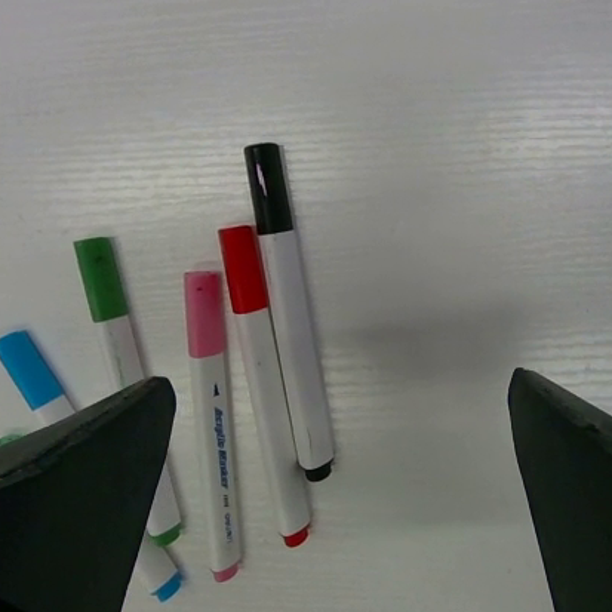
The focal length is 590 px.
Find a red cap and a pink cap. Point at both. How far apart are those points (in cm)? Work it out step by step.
Red cap: at (236, 240), depth ≈ 20.6 cm
Pink cap: at (203, 285), depth ≈ 21.2 cm
Gap across the image ≈ 2.0 cm
Depth gap = 21.2 - 20.6 = 0.6 cm
Straight-line distance = √(gap across the image² + depth gap²) = √(2.0² + 0.6²) = 2.1 cm
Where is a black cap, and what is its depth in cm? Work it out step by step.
Pixel: (263, 159)
Opposite edges: (261, 143), (275, 231)
Size in pixels = √((275 - 261)² + (231 - 143)²) = 89 px
Actual size ≈ 3.0 cm
Distance from the camera = focal length · actual size / size in pixels = 590 · 3.0 / 89 = 19.9 cm
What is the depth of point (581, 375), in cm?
21.1
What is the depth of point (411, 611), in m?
0.23
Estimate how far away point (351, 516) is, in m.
0.23
